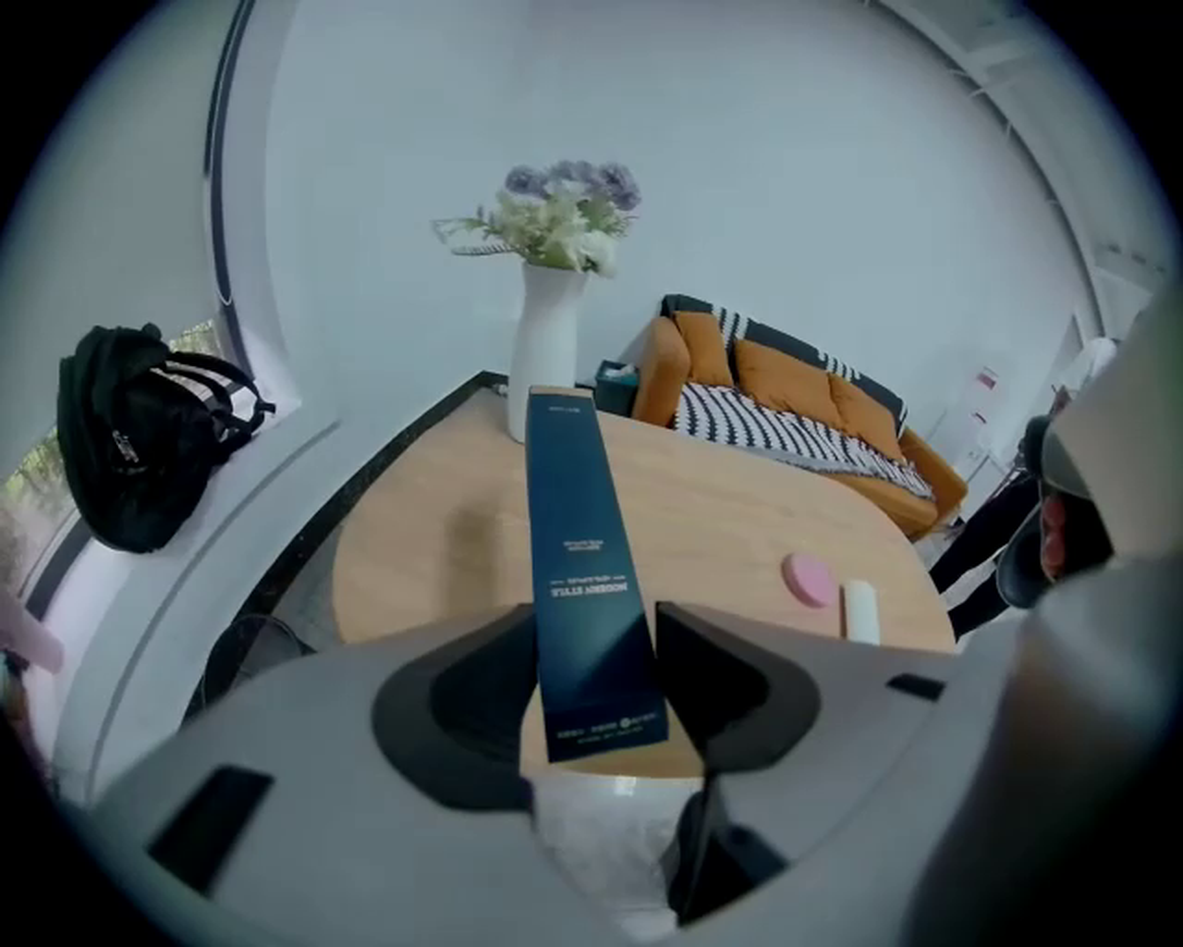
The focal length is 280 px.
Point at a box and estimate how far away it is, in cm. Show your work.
Position in the image: (583, 555)
Opposite edges: (532, 578), (633, 565)
Span in pixels = √((633 - 532)² + (578 - 565)²) = 102 px
Physical span ≈ 3.9 cm
Distance = focal length · physical span / span in pixels = 280 · 3.9 / 102 = 10.7 cm
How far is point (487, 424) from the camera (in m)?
0.419
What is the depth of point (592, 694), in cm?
7.8
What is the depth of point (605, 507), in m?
0.117
